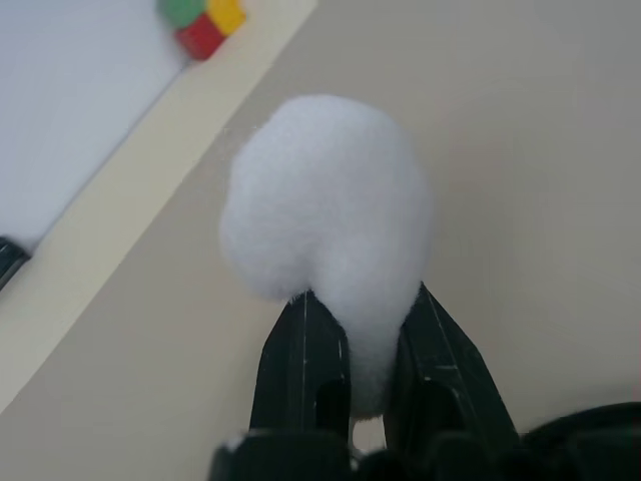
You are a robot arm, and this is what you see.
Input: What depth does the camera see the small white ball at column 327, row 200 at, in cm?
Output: around 6.9 cm
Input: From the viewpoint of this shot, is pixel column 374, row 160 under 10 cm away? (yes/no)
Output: yes
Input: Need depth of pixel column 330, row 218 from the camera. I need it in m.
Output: around 0.070 m
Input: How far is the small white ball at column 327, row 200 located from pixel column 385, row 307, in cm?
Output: around 2.1 cm
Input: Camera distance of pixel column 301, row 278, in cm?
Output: around 7.4 cm
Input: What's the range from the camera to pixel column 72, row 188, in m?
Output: around 0.538 m
